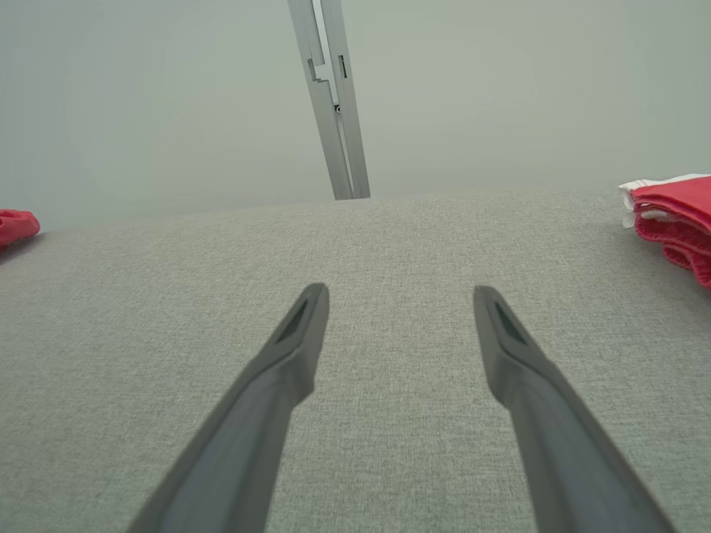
- range to the surface at (17, 317) (inches): 13
- farther from viewpoint the surface at (450, 146) vs the surface at (67, 181): surface at (67, 181)
- the surface at (469, 409) camera distance (inches): 7
- depth to the surface at (129, 75) (inches): 27
- the surface at (680, 53) camera range (inches): 21
